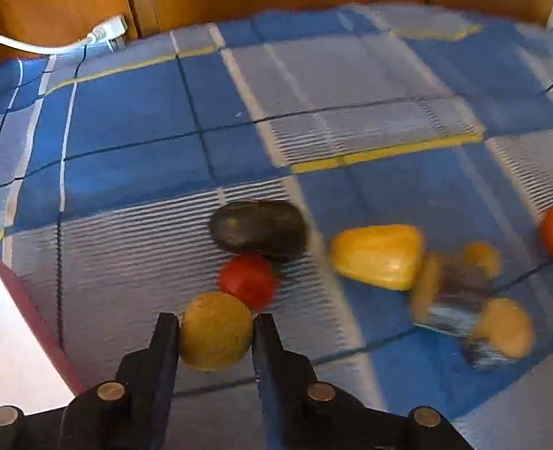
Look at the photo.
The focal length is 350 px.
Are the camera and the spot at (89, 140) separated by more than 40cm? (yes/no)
no

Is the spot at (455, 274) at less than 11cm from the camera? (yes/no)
no

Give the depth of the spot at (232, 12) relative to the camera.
roughly 34.1cm

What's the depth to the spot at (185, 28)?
roughly 31.8cm

